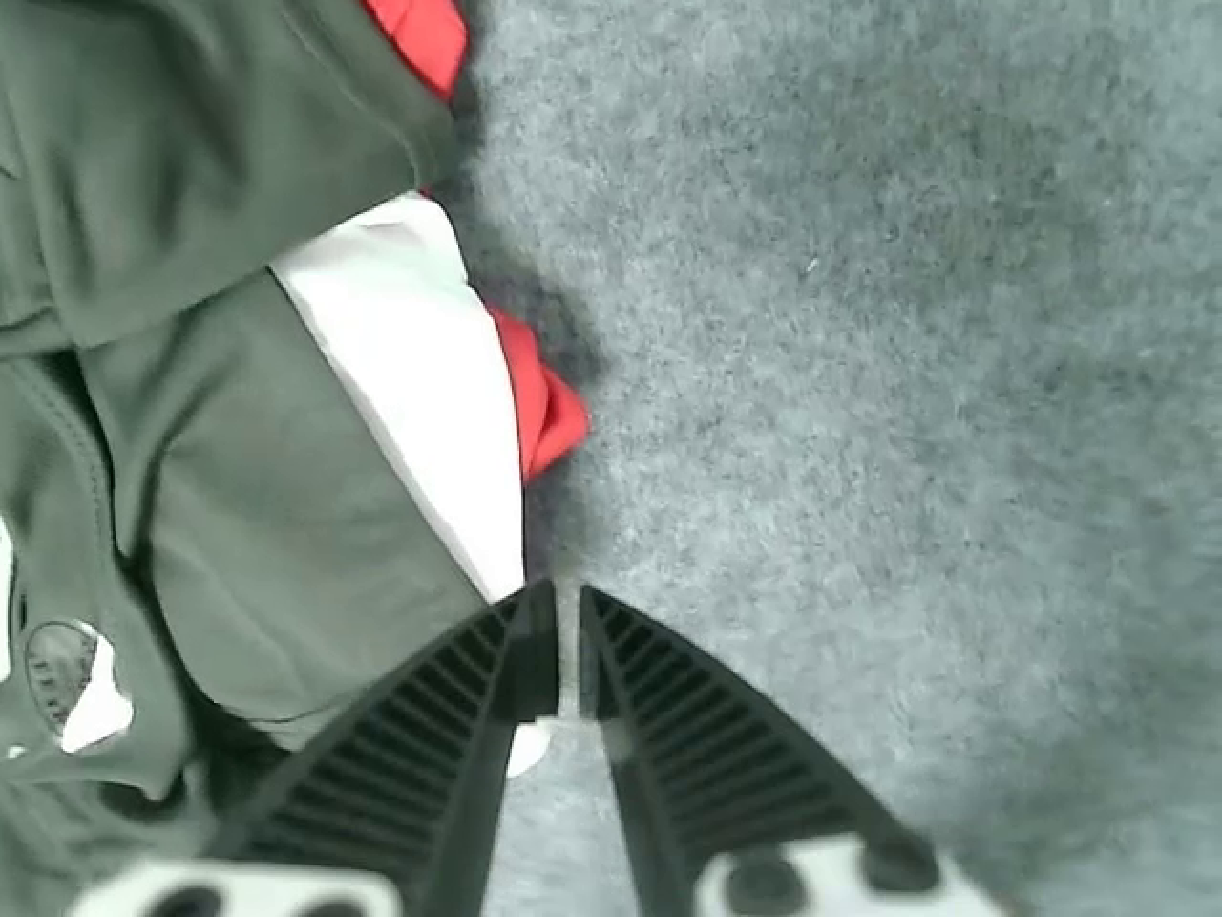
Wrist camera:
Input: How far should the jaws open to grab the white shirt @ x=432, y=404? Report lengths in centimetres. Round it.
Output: 3
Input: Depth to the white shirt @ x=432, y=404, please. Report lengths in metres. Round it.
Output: 0.17
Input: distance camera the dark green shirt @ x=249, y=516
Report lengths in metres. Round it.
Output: 0.17
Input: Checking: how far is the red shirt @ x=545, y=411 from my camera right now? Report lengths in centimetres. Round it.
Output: 18
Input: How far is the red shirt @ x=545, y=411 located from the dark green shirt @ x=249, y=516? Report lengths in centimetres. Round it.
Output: 6
